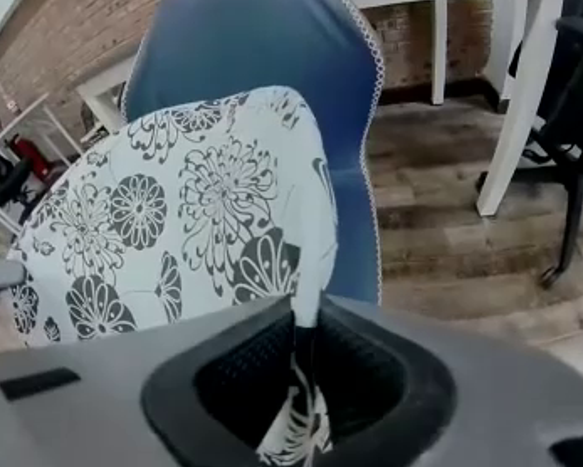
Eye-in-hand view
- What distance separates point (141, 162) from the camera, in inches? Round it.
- approx. 10 inches
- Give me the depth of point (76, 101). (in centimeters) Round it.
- approx. 136 centimeters
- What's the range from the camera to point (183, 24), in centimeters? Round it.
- approx. 30 centimeters
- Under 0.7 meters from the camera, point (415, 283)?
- no
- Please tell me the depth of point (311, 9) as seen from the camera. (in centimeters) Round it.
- approx. 27 centimeters
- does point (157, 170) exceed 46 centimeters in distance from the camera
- no
